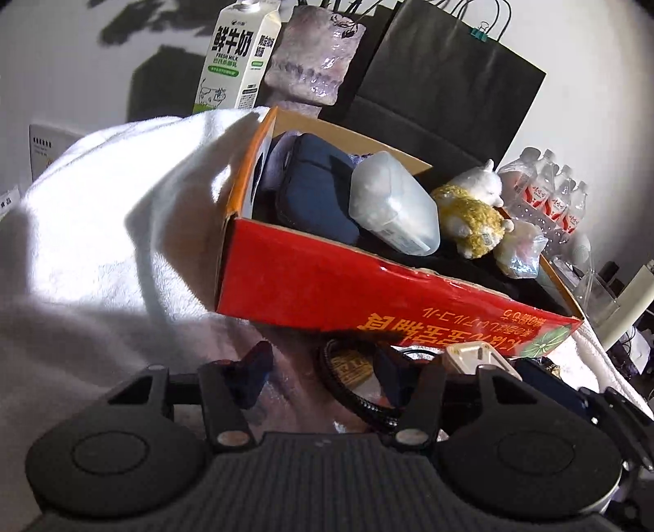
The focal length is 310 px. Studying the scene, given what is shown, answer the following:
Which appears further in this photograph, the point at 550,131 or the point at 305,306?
the point at 550,131

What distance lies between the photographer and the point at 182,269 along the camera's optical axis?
0.177 meters

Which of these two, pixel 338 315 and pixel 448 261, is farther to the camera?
pixel 448 261

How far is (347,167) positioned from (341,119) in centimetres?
20.6

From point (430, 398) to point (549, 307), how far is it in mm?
269

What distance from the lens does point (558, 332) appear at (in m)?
0.214

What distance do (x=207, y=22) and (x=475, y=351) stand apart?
26.50 inches

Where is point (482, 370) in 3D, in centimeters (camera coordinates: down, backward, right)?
(3.3, -9.0, 5.3)

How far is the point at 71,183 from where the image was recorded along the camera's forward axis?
153mm

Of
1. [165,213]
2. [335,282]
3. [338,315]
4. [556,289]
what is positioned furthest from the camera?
[556,289]

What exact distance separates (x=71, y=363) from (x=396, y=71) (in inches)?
19.03

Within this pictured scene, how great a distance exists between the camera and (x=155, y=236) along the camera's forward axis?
0.609 feet

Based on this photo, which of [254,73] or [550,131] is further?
[550,131]

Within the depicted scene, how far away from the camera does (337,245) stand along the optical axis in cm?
13.9

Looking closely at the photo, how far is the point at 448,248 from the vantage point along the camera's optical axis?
0.276 m

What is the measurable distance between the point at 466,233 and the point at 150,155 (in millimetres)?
285

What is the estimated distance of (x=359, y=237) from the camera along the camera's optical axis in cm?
23.2

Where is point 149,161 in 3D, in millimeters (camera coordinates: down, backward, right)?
(-91, -208, -143)

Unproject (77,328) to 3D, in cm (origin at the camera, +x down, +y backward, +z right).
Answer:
(3.1, -13.0, -14.2)

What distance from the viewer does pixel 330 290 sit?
0.505ft

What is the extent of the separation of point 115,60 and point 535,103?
915 mm

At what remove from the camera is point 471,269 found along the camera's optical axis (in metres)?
0.266

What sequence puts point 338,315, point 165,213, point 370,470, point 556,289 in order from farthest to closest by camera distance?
point 556,289 > point 165,213 > point 338,315 > point 370,470
